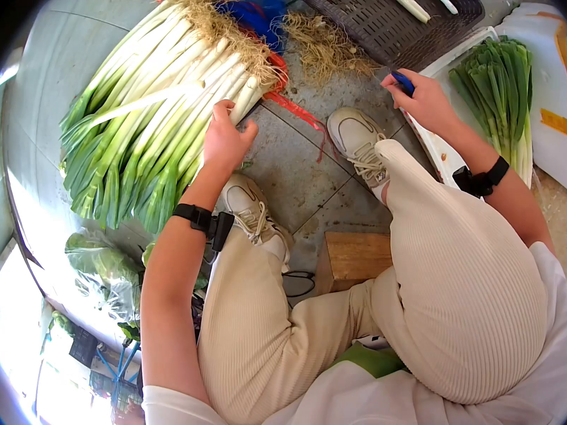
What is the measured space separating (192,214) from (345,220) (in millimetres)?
444

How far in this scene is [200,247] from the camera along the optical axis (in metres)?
0.340

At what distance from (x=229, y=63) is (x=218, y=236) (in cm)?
31.4

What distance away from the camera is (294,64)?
0.392 metres

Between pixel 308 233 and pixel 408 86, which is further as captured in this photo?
pixel 308 233

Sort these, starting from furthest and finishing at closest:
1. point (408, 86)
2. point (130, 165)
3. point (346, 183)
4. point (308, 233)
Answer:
point (308, 233) → point (346, 183) → point (130, 165) → point (408, 86)

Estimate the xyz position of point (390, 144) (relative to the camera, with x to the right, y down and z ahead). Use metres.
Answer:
(0.165, -0.109, 0.300)

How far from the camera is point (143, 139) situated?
1.224ft

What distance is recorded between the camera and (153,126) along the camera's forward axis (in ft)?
1.203

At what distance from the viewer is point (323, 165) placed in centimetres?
52.8

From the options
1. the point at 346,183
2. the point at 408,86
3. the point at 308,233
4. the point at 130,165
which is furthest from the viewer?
the point at 308,233

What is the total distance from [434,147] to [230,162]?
1.590ft

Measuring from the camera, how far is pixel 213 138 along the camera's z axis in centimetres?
35.3

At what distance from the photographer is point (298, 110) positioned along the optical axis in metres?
0.455

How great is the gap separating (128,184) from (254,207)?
324mm

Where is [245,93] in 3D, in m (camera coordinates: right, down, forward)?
(-0.072, -0.216, 0.349)

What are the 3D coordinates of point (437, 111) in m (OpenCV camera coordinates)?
(0.216, -0.149, 0.231)

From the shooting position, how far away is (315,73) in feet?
1.309

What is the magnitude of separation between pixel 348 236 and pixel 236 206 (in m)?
0.333

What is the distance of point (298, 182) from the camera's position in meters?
0.556

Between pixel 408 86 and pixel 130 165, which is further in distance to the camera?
pixel 130 165

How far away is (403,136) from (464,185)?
0.239 m
